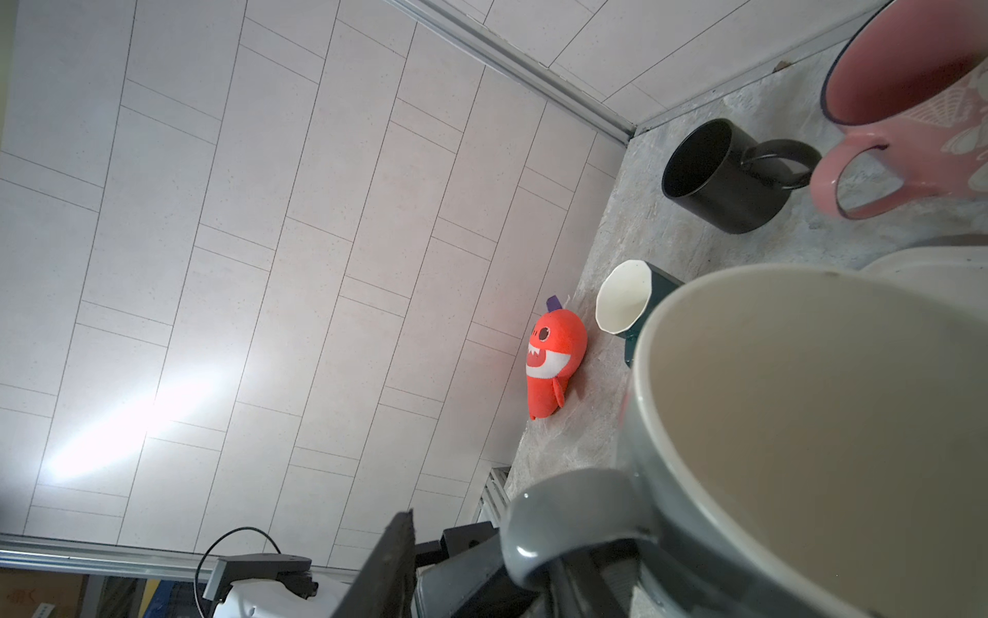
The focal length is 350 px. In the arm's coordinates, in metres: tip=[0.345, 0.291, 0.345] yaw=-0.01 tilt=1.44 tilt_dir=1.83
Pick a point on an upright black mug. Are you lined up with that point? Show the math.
Upright black mug: at (717, 177)
Going straight down, the gripper lands: right of the picture
Offset right in the picture ~ 0.074 m (measured in the arm's xy plane; from this camera angle, the point appears left of the landing spot)
Offset up in the picture ~ 0.321 m
Picture right, in the arm's axes = (cos(yaw), sin(yaw)) = (cos(-0.01), sin(-0.01)) = (1.000, -0.010)
Picture up, in the arm's axes = (-sin(yaw), cos(yaw)) = (0.010, 1.000)
Move = offset right * picture right + offset up * picture up = 0.074 * (1.000, -0.010) + 0.321 * (0.010, 1.000) = (0.077, 0.320) m
New position = tip + move = (0.345, 0.291) + (0.077, 0.320) = (0.422, 0.611) m
Length of the move = sqrt(0.077**2 + 0.320**2) = 0.329 m
Lined up (within 0.02 m)? 0.329 >= 0.02, so no
